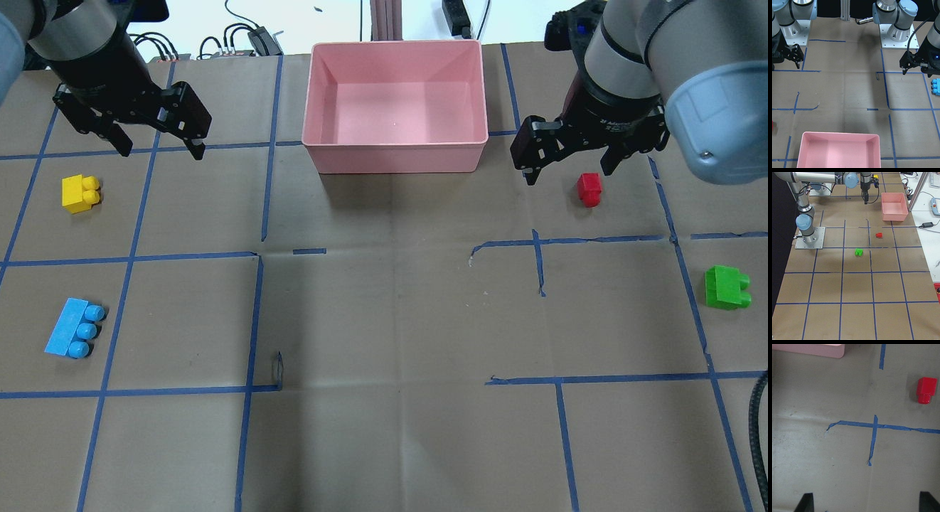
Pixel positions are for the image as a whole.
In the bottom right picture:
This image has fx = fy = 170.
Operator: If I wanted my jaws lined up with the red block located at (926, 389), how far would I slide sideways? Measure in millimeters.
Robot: right 151 mm
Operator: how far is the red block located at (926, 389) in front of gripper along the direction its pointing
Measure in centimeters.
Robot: 24.0 cm
